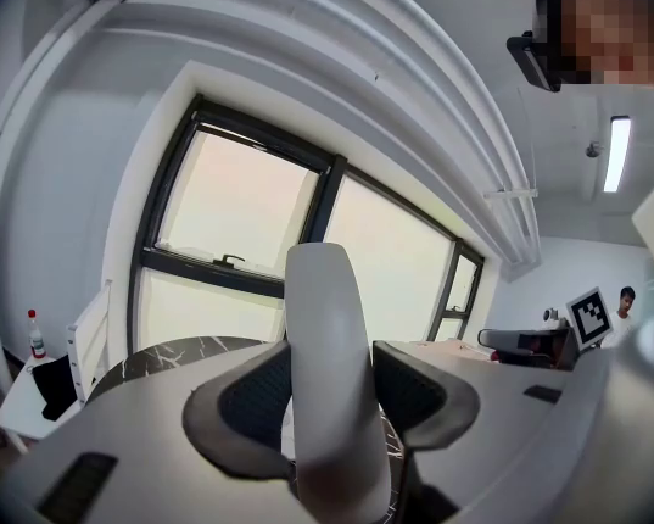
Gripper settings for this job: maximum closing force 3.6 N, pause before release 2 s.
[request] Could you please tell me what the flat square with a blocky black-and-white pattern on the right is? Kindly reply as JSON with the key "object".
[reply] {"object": "fiducial marker"}
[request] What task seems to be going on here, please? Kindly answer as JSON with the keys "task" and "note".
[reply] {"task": "unclear", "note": "The camera faces windows in an indoor room, and no particular manipulation can be made out."}
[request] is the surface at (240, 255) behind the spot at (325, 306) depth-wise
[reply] Yes
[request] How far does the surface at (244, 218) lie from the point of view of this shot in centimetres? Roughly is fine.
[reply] 98 cm
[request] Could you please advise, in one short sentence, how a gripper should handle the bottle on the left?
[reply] Grip it gently around the middle and keep it upright so that it doesn't tip or spill.
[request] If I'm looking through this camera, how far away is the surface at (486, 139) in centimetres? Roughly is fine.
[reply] 69 cm
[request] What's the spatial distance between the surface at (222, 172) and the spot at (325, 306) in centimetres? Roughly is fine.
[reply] 110 cm
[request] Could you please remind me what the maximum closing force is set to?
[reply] 3.6 N
